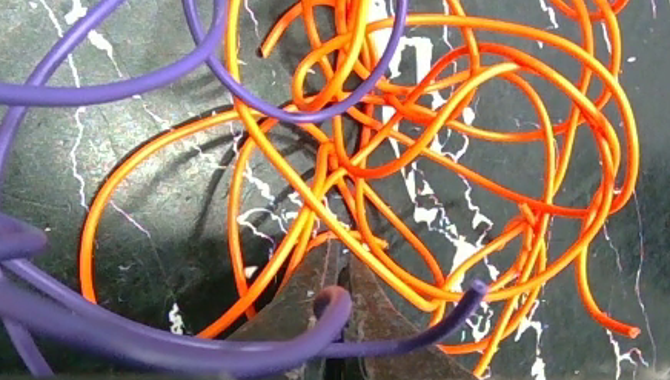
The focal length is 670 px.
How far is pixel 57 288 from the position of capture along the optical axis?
109mm

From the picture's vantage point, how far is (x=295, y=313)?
10.3 cm

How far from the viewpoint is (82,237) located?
118 millimetres

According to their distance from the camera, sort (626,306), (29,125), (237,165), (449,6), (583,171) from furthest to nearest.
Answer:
1. (626,306)
2. (583,171)
3. (449,6)
4. (237,165)
5. (29,125)

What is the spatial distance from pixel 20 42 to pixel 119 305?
0.163ft

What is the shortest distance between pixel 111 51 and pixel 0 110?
2.1cm

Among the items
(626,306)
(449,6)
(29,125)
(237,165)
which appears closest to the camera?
(29,125)

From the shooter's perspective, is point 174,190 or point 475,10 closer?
point 174,190

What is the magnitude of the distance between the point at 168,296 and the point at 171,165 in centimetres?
2.6

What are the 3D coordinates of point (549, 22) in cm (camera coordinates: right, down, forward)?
(6.1, -4.8, 18.7)

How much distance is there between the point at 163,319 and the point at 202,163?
1.23 inches

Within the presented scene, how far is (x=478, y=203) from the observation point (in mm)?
181

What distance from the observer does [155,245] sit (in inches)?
5.01

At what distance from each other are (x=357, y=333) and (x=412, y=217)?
0.245 feet

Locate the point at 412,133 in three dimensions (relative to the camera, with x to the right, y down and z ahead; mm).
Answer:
(19, -14, 162)

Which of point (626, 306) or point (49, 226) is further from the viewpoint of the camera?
point (626, 306)

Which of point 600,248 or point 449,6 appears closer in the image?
point 449,6

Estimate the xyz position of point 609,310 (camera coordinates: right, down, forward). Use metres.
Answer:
(0.097, 0.042, 0.233)

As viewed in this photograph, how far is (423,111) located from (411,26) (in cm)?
1.9

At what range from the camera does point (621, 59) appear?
0.21 metres

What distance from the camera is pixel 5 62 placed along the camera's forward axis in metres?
0.11

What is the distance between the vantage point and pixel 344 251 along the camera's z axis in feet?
0.46

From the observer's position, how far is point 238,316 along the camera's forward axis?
0.458 feet
